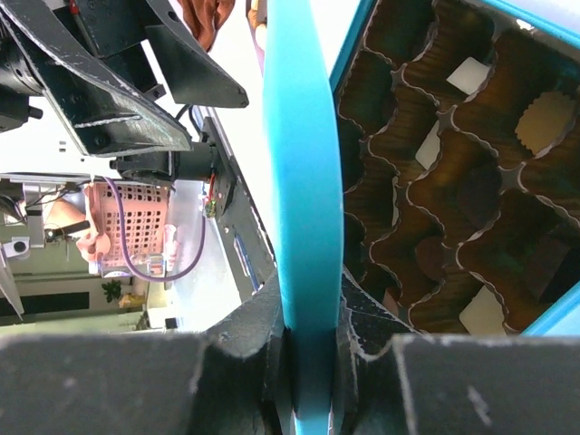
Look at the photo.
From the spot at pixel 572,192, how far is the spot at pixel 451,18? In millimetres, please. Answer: That's roughly 100 mm.
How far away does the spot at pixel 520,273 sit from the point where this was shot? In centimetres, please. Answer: 17.6 cm.
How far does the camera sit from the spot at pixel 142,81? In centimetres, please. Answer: I'd say 30.7 cm.
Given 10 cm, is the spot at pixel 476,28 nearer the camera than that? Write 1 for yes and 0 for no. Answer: 0
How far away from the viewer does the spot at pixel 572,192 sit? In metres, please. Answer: The camera is 0.154 m from the spot at pixel 572,192.
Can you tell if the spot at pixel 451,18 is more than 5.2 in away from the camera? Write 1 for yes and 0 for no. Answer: 1
